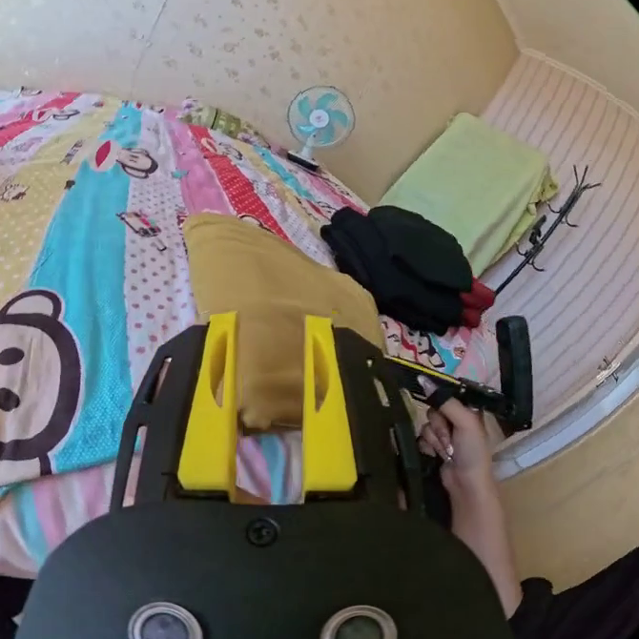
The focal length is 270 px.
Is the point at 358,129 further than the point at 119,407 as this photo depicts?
Yes

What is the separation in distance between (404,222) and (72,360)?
2.387 ft

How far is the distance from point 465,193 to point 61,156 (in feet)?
7.88

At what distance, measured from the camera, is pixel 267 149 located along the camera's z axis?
1360 mm

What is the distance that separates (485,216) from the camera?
1.80m

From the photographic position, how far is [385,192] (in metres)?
2.36

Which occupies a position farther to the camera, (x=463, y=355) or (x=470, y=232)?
(x=470, y=232)

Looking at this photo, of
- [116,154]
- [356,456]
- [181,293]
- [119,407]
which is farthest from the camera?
[116,154]

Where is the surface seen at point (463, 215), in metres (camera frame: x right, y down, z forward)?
(1.155, -0.804, 1.894)

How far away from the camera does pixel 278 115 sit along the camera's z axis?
140.5cm

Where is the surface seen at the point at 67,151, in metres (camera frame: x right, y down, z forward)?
(-0.544, -0.392, 0.355)

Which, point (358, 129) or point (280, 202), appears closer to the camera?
point (280, 202)

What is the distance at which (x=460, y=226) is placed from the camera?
1913 mm

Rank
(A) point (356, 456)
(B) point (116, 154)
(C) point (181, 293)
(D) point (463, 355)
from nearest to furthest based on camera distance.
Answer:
(A) point (356, 456)
(C) point (181, 293)
(B) point (116, 154)
(D) point (463, 355)

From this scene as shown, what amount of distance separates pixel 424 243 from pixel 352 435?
64.7cm

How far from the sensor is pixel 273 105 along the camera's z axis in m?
1.34

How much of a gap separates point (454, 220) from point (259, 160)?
1.59m

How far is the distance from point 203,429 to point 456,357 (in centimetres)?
68.8

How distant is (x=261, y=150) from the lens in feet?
4.21

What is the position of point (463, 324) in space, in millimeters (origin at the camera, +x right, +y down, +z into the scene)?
(450, 15, 783)

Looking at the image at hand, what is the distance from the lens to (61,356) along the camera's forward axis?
159 millimetres

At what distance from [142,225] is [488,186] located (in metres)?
2.33

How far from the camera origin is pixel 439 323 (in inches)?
25.11
